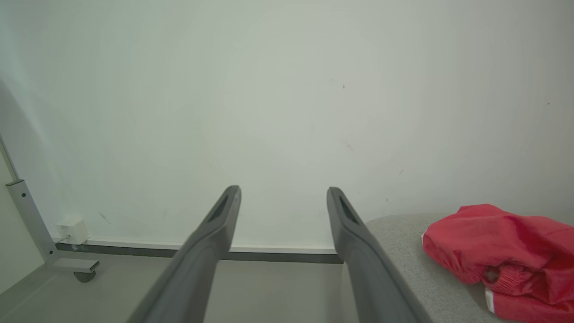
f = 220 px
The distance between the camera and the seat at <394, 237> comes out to 0.390 meters.
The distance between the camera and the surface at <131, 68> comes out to 0.616 meters.
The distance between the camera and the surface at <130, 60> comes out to 0.608 meters.
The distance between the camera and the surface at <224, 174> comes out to 0.709 meters.
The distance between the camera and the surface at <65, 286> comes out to 0.731 meters.
